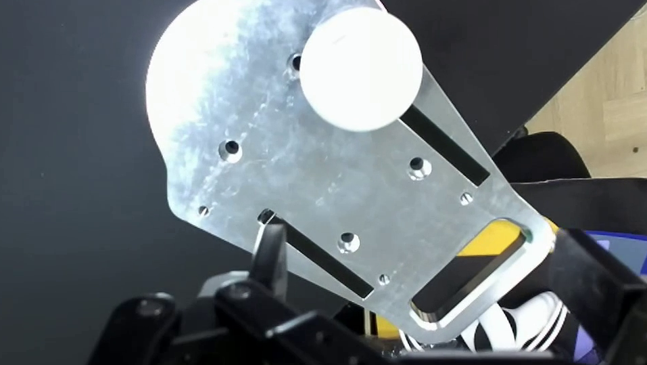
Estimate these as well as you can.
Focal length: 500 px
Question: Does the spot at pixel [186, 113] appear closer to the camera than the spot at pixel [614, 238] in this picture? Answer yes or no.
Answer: yes

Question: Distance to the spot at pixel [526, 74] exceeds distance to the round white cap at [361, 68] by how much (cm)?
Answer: 11.4

